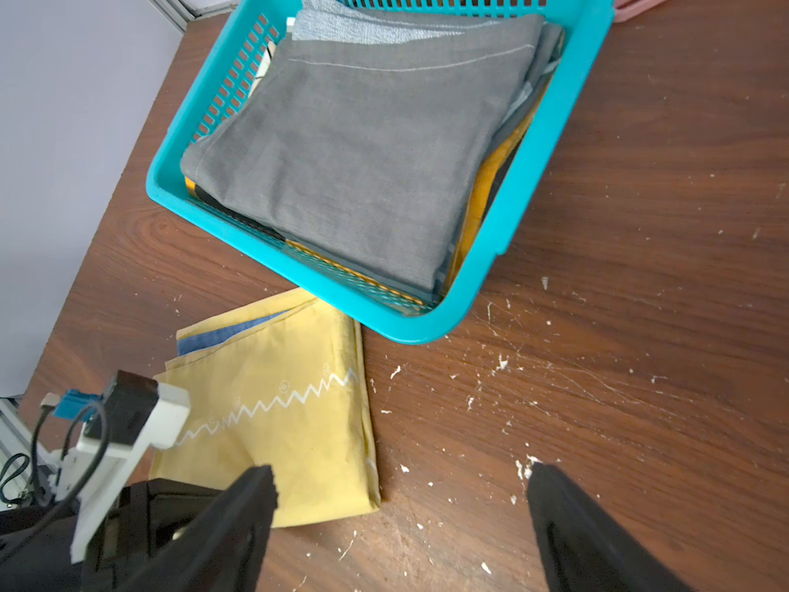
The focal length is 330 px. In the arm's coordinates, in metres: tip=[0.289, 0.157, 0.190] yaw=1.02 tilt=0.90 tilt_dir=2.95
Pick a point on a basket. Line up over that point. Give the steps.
Basket: at (407, 321)
Where the gripper would land: (472, 453)
Offset right in the picture: about -0.012 m
Offset up in the picture: about 0.065 m
Picture right, in the arm's axes = (cos(yaw), sin(yaw)) = (cos(1.02), sin(1.02)) = (0.523, 0.852)
Picture up, in the arm's axes = (-sin(yaw), cos(yaw)) = (-0.852, 0.523)
Move = offset right * picture right + offset up * picture up = -0.012 * (0.523, 0.852) + 0.065 * (-0.852, 0.523) = (-0.062, 0.024) m
Target = tip + move = (0.289, 0.157) + (-0.062, 0.024) = (0.227, 0.181) m
Length of the move = sqrt((-0.062)^2 + 0.024^2) = 0.066 m
Lined up already (within 0.02 m)? 0.066 >= 0.02, so no
